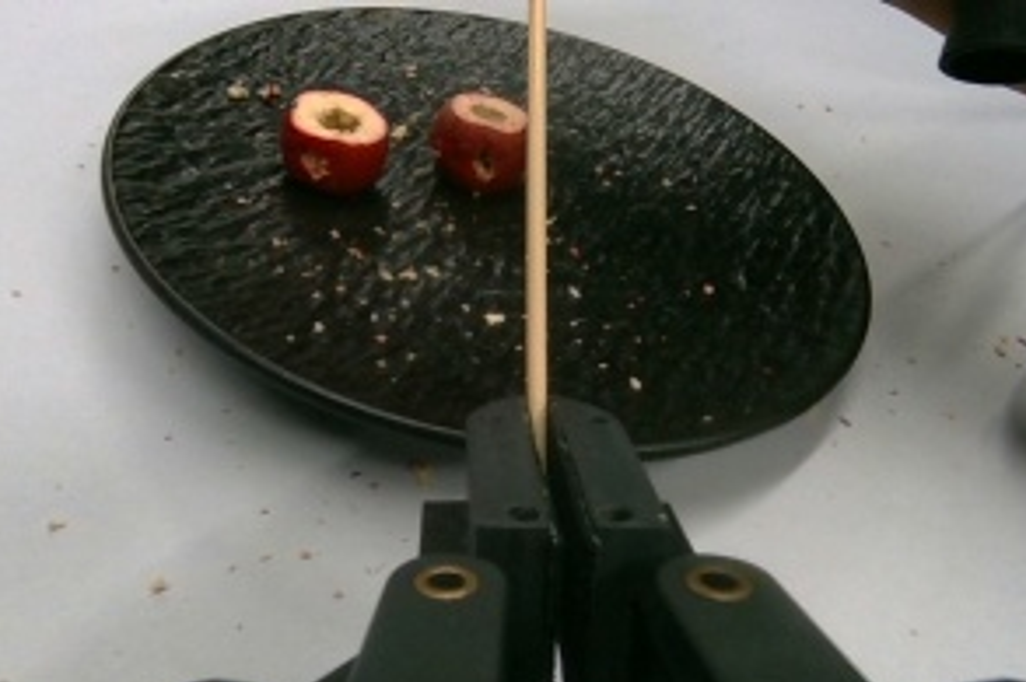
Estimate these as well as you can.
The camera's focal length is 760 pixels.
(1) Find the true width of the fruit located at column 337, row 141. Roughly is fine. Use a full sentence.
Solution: Edge to edge, the fruit located at column 337, row 141 spans 3 centimetres.
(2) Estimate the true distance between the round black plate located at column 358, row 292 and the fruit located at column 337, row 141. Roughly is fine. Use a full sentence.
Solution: The distance of the round black plate located at column 358, row 292 from the fruit located at column 337, row 141 is about 5 centimetres.
